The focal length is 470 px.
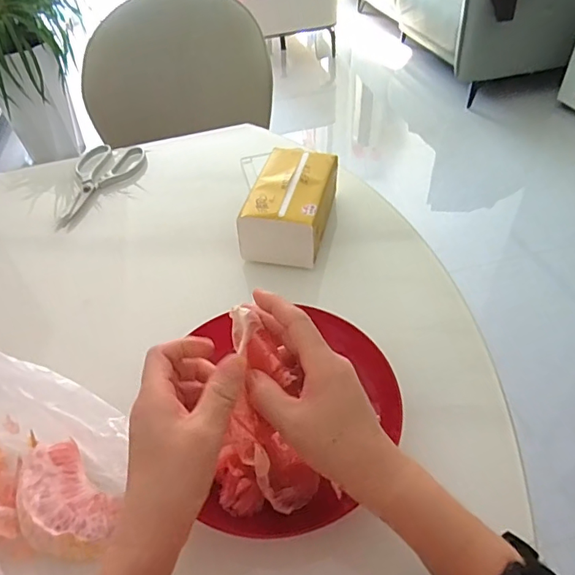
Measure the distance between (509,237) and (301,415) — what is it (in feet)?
7.110

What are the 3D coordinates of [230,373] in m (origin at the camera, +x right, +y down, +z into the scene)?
(-0.037, 0.055, 0.301)

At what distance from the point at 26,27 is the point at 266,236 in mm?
1651

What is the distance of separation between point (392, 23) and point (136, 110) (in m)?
1.798

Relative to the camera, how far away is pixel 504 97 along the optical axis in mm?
1934

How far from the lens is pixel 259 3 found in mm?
2359

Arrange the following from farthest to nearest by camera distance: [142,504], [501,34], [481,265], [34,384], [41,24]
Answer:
[481,265] > [501,34] > [41,24] > [34,384] > [142,504]

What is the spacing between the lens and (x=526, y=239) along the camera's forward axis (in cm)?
212.0

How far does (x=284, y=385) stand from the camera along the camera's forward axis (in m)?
0.322

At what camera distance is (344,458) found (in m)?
0.288

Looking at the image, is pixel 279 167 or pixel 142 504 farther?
pixel 279 167

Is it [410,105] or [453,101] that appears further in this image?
[410,105]

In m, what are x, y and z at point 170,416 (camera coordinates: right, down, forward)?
(-0.072, 0.079, 0.286)

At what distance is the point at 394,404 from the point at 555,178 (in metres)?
1.868

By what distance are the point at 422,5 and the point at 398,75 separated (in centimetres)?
43.1

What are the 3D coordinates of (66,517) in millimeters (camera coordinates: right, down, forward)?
(-161, 167, 338)

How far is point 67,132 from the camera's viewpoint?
6.114ft

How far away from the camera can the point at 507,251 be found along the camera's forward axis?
223.5 centimetres

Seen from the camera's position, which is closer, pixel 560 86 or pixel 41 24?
pixel 41 24

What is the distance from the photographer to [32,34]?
1609 mm

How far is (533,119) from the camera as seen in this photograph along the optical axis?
191.1 centimetres

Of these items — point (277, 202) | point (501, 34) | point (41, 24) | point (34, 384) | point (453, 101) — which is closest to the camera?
point (34, 384)

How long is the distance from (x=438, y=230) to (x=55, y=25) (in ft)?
6.384
